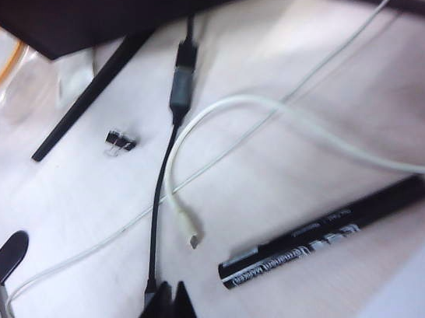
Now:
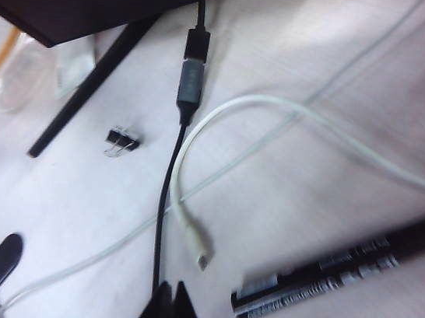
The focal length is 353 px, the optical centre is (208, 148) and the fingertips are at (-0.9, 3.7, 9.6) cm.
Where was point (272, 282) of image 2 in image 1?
[254, 252]
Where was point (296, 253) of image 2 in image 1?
[274, 227]
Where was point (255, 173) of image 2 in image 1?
[240, 163]
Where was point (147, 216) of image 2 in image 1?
[144, 207]
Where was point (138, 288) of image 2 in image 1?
[137, 269]
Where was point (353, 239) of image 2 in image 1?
[322, 212]
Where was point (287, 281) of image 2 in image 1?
[266, 250]
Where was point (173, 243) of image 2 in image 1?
[168, 229]
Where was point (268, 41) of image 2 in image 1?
[250, 51]
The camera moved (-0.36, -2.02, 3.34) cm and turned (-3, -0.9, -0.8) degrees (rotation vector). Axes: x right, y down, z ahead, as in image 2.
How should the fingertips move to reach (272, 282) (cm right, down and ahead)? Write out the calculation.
Same point in image 1: (254, 252)
Lens distortion: small
Without the rotation = (254, 252) rotated by (3, 0.9, 0.8) degrees = (258, 233)
Parallax in y = 233 - 282 = -49 px
Pixels from centre = 233 - 148 = 85 px
Depth = (focal length × move down - pixels from centre × move ahead) / parallax = (353 × (-2.02) - 85 × 3.34) / (-49) = (-713.06 - 283.9) / (-49) = -996.96 / (-49) = 20.3 cm
Right of the camera = (x - centre x) × depth / focal length = (272 - 208) × 20.3 / 353 = 3.7 cm
Down from the camera = (y - centre y) × depth / focal length = (282 - 148) × 20.3 / 353 = 7.7 cm
From the fingertips = (right, down, depth) - fingertips = (3.7, 7.7, 20.3) - (-0.9, 3.7, 9.6) = (4.6, 4.0, 10.7) cm
Between the fingers? no
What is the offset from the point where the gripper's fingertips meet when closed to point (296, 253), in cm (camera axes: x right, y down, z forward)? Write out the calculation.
Same point in image 1: (274, 227)
Lens distortion: small
Without the rotation = (274, 227) rotated by (3, 0.9, 0.8) degrees = (278, 209)
Parallax in y = 209 - 253 = -44 px
Pixels from centre = 209 - 148 = 61 px
Depth = (focal length × move down - pixels from centre × move ahead) / parallax = (353 × (-2.02) - 61 × 3.34) / (-44) = (-713.06 - 203.74) / (-44) = -916.8 / (-44) = 20.8 cm
Right of the camera = (x - centre x) × depth / focal length = (296 - 208) × 20.8 / 353 = 5.2 cm
Down from the camera = (y - centre y) × depth / focal length = (253 - 148) × 20.8 / 353 = 6.2 cm
From the fingertips = (right, down, depth) - fingertips = (5.2, 6.2, 20.8) - (-0.9, 3.7, 9.6) = (6.1, 2.5, 11.2) cm
Between the fingers? no
